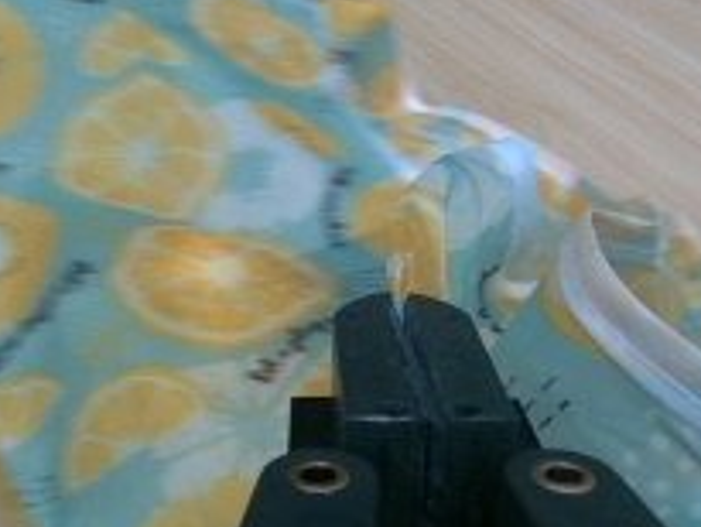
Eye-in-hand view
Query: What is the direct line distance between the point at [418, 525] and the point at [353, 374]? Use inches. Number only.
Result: 0.7
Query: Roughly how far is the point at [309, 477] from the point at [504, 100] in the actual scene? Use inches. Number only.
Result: 13.9
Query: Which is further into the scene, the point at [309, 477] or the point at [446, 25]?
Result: point at [446, 25]
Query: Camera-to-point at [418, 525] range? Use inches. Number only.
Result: 3.1
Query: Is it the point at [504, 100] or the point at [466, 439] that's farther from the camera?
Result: point at [504, 100]
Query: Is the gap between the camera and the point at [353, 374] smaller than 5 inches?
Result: yes
